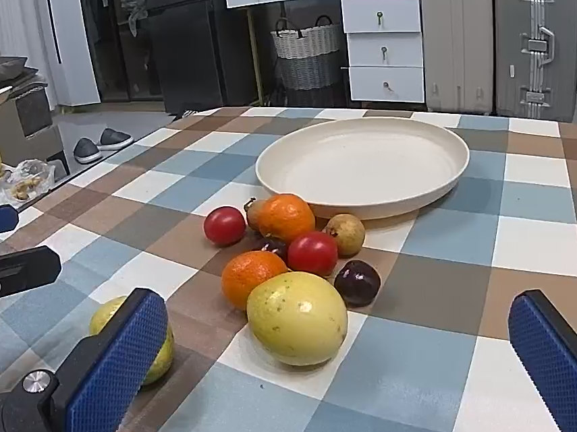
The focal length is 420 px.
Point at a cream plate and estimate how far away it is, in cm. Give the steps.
Position in the image: (369, 168)
Endpoints: (256, 168), (465, 168)
Apparent size = 465 - 256 = 209 px
Physical size ≈ 19.4 cm
Distance = focal length * physical size / apparent size = 420 * 19.4 / 209 = 39.0 cm
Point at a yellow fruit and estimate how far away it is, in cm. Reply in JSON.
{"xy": [297, 317], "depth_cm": 18.3}
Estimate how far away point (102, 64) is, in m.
2.603
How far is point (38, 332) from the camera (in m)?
0.224
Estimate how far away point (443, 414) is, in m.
0.168
